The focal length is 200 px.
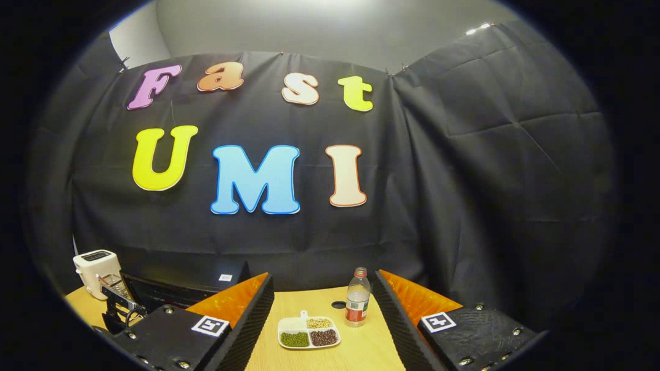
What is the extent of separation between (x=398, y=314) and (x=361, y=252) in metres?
0.708

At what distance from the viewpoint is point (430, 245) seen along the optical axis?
73.7cm

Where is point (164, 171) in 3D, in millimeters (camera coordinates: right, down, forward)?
(-621, -67, 558)

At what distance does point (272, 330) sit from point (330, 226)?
1.531 ft

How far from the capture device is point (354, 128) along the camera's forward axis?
86.3 cm

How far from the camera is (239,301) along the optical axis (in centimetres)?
9.1

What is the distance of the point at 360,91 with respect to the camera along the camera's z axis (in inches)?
36.66

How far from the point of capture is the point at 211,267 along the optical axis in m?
0.392

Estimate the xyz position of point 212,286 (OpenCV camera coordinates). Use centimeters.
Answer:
(-23.2, 22.7, 29.7)

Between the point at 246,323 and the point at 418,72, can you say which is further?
the point at 418,72

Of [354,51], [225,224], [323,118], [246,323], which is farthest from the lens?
[354,51]

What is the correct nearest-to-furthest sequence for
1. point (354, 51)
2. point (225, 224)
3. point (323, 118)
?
1. point (225, 224)
2. point (323, 118)
3. point (354, 51)

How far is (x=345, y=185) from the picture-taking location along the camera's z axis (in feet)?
2.556

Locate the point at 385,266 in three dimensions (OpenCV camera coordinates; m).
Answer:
(0.245, 0.394, 0.770)

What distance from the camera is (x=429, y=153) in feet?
2.694

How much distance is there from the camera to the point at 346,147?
81.8 centimetres

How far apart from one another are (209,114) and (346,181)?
65.2 cm

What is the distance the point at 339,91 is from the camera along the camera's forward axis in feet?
2.914

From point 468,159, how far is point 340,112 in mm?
604

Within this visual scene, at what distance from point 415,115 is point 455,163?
362 mm

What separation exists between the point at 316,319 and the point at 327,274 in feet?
0.910

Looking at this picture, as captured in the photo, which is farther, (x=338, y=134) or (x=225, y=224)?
(x=338, y=134)

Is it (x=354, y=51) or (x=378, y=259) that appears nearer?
(x=378, y=259)
